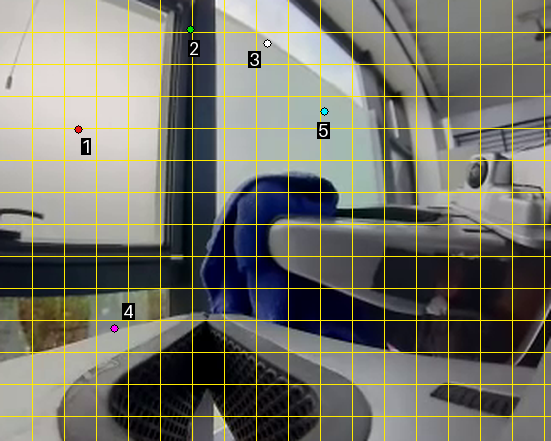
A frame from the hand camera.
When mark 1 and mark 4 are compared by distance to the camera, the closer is mark 1.
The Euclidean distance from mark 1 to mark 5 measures 1249 mm.
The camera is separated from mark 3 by 1019 mm.
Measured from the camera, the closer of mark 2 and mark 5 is mark 2.
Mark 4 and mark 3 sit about 1254 mm from each other.
